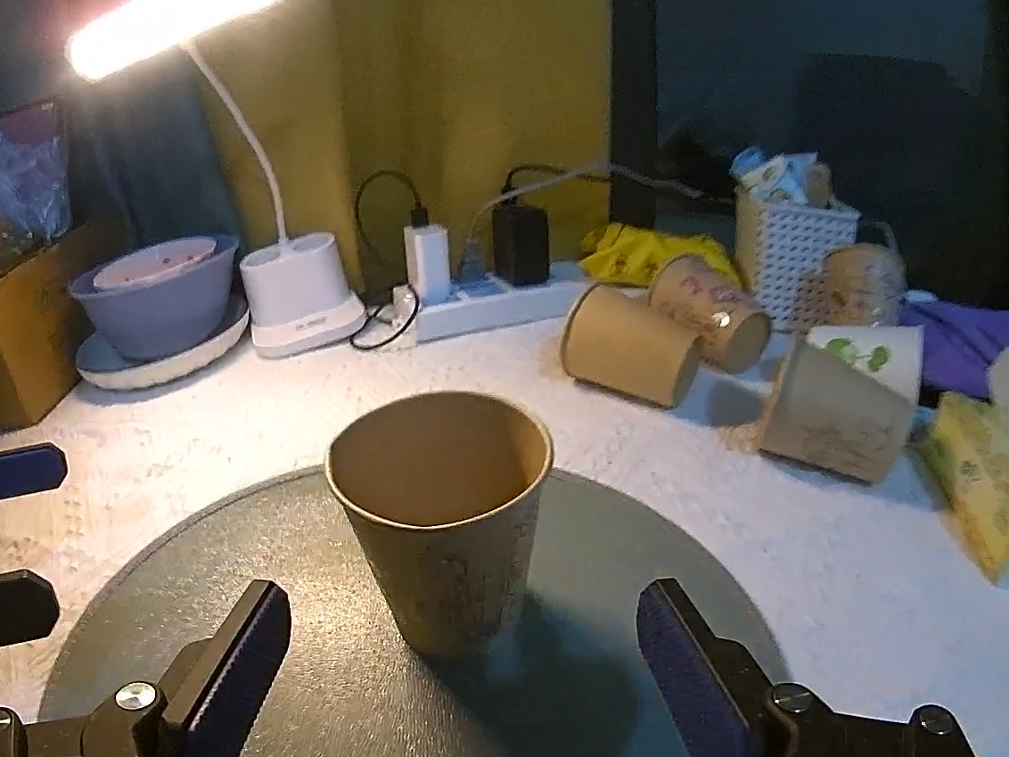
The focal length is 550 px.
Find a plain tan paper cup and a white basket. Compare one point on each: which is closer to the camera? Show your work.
Plain tan paper cup: at (438, 479), depth ~ 21.3 cm
White basket: at (784, 242), depth ~ 38.6 cm
Depths: 21.3 < 38.6
Closer to the camera: plain tan paper cup
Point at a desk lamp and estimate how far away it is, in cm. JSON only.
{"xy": [304, 306], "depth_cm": 47.2}
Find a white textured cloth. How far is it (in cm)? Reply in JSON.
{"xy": [864, 584], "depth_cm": 20.5}
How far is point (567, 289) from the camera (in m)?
0.47
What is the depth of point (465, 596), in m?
0.17
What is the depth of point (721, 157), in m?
0.54
